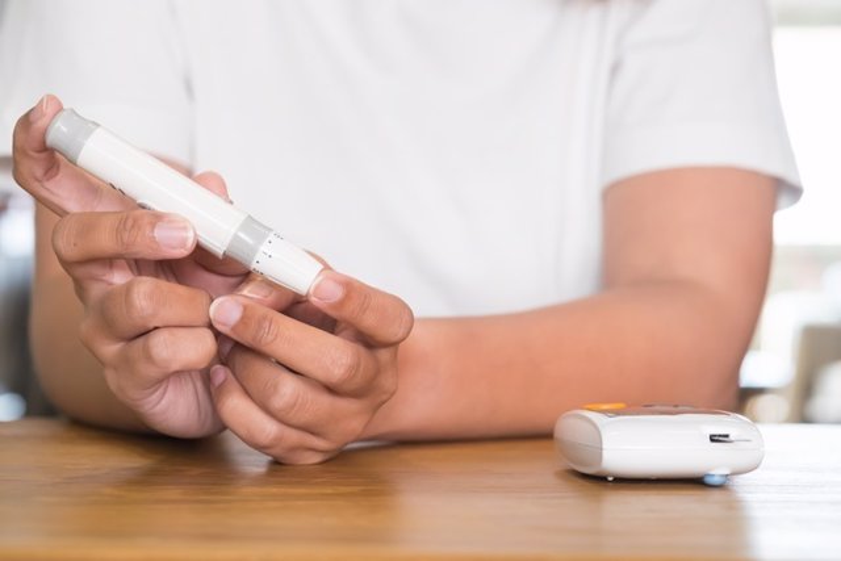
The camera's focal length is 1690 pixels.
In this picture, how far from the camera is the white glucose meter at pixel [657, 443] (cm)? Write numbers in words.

fifty-six centimetres

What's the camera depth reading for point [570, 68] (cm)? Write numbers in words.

eighty-five centimetres

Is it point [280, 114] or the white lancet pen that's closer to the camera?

the white lancet pen

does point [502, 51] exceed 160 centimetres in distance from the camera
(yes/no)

no

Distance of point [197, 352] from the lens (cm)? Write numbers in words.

fifty-seven centimetres

